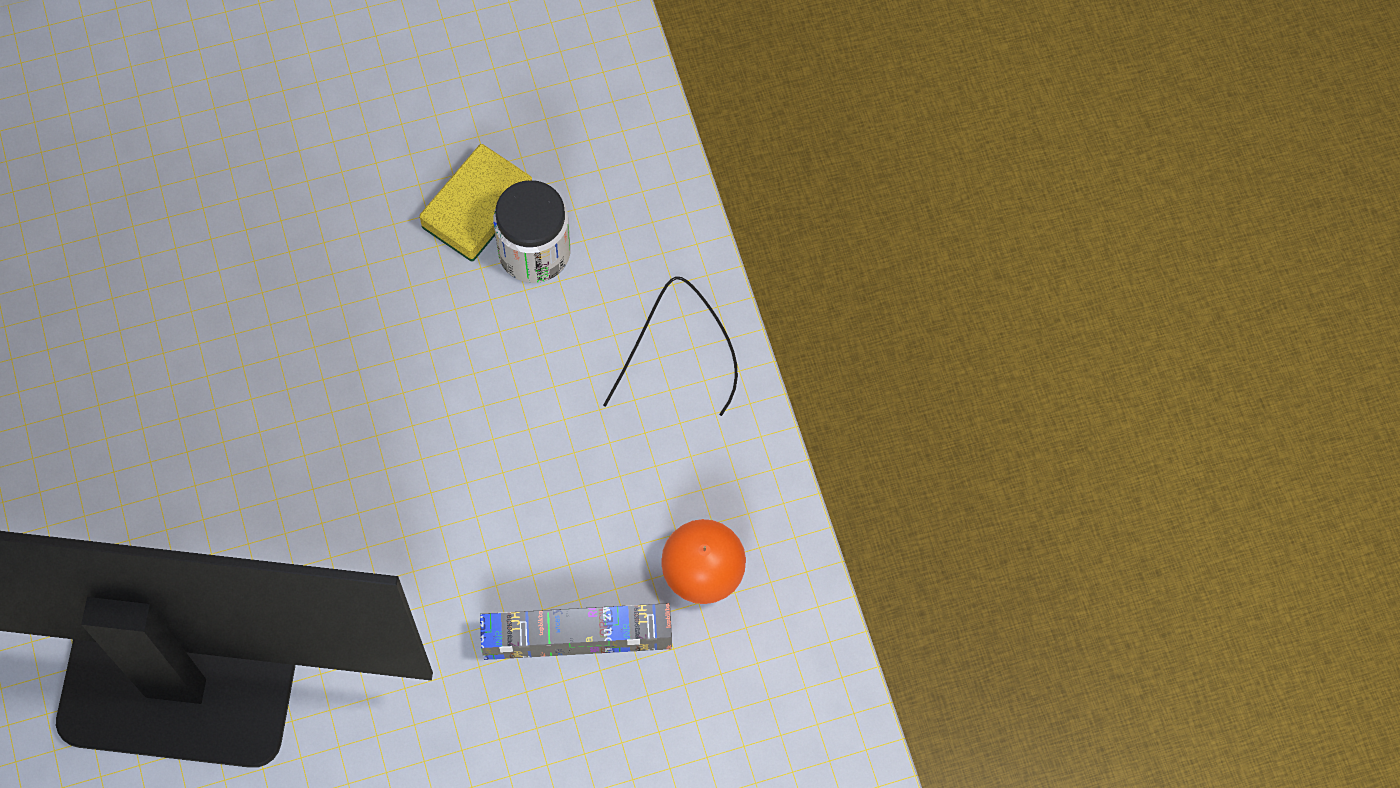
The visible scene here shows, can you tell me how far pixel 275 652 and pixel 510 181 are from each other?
1.928 feet

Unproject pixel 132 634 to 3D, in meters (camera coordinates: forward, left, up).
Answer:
(1.970, 0.493, -0.209)

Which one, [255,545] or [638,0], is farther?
[638,0]

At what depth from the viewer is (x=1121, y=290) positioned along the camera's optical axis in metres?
3.220

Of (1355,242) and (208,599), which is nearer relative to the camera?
(208,599)

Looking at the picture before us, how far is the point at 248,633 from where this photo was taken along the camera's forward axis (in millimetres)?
2030

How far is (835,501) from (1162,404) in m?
0.482

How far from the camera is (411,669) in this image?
6.855ft

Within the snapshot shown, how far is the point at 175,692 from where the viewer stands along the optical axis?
217.2cm

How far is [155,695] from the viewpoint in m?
2.195

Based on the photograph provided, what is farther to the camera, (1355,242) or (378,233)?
(1355,242)

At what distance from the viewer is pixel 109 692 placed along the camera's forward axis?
221.0 cm

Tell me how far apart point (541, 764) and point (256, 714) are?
0.281 metres

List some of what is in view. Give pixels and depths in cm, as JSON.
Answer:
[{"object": "monitor", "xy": [199, 617], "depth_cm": 199.6}, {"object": "box", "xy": [576, 631], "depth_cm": 220.7}]

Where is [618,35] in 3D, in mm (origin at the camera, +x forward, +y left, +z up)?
(2495, 90, 394)

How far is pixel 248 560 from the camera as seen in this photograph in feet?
6.001

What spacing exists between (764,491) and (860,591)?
77.6cm

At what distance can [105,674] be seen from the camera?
2216 mm
